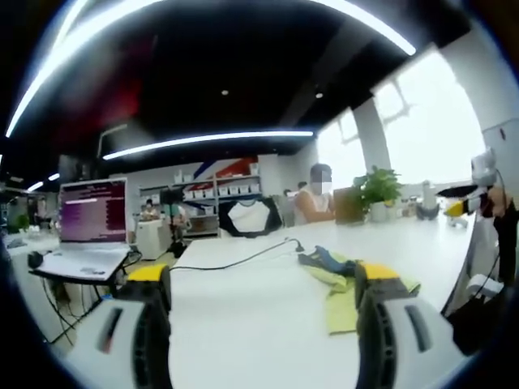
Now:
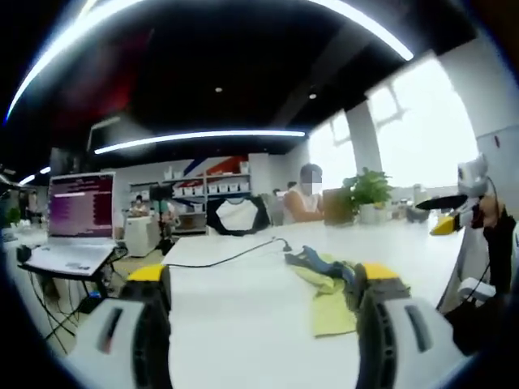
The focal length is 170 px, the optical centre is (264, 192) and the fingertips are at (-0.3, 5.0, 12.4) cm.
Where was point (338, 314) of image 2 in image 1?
[350, 311]
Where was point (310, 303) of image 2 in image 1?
[324, 302]
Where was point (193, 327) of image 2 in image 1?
[197, 328]
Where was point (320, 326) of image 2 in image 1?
[333, 324]
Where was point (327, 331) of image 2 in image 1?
[340, 328]
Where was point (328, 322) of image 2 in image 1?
[341, 320]
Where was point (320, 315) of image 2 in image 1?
[333, 313]
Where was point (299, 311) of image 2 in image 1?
[311, 310]
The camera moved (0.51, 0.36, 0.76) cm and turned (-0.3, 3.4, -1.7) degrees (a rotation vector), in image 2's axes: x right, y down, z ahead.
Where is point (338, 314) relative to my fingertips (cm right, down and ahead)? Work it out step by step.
In image 1: (350, 311)
Lens distortion: too large to triangulate
Depth ≈ 23.1 cm
Right of the camera ≈ 13.8 cm
Down from the camera ≈ 22.6 cm
Offset = (right, down, depth) − fingertips = (13.8, 22.6, 23.1) − (-0.3, 5.0, 12.4) = (14.1, 17.6, 10.7) cm
If I closed now, would that point be between the fingertips? no
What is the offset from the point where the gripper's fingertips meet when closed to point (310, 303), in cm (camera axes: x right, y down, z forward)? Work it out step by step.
In image 1: (324, 302)
Lens distortion: too large to triangulate
Depth ≈ 28.8 cm
Right of the camera ≈ 9.7 cm
Down from the camera ≈ 23.3 cm
Offset = (right, down, depth) − fingertips = (9.7, 23.3, 28.8) − (-0.3, 5.0, 12.4) = (10.0, 18.3, 16.4) cm
If I closed now, would that point be between the fingertips? no
